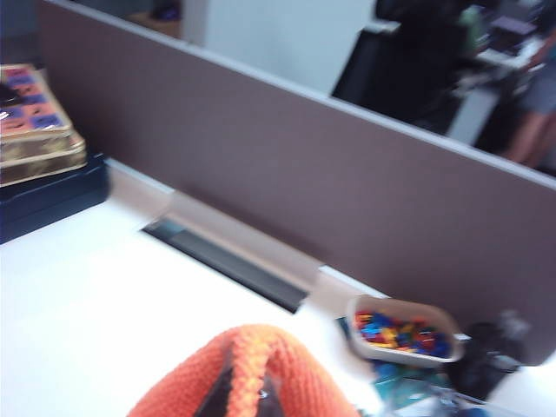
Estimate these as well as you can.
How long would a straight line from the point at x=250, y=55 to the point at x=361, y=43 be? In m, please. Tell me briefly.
My estimate is 0.752 m.
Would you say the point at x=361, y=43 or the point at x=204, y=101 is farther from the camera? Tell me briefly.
Looks like the point at x=361, y=43.
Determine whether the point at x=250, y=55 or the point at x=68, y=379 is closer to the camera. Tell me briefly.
Going with the point at x=68, y=379.
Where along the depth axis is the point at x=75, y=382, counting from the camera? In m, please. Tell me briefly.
Roughly 0.557 m.
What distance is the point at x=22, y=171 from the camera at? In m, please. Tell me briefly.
I'd estimate 0.721 m.
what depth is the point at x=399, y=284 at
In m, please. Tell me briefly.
Depth: 0.741 m.
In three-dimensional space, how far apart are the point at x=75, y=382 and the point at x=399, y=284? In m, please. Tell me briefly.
0.551 m
